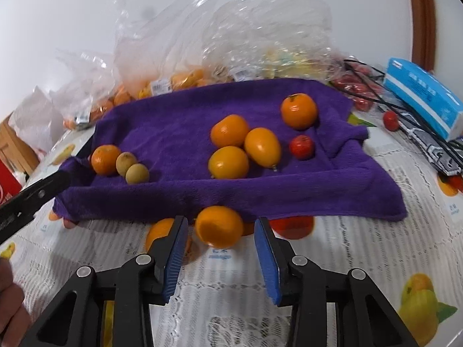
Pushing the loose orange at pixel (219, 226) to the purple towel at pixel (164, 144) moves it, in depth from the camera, farther
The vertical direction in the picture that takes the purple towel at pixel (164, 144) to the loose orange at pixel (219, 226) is down.
